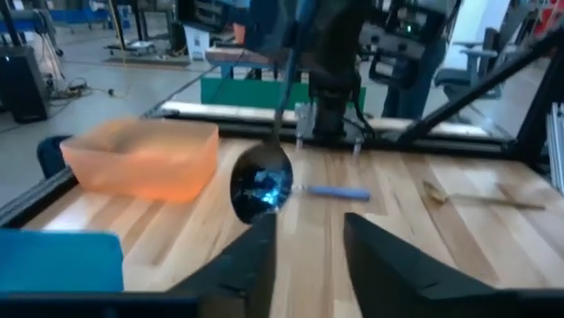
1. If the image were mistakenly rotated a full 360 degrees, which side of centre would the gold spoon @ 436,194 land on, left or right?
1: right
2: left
1
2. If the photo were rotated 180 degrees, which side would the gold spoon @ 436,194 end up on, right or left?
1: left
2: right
1
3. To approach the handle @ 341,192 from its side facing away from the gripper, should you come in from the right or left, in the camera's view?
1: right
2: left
1
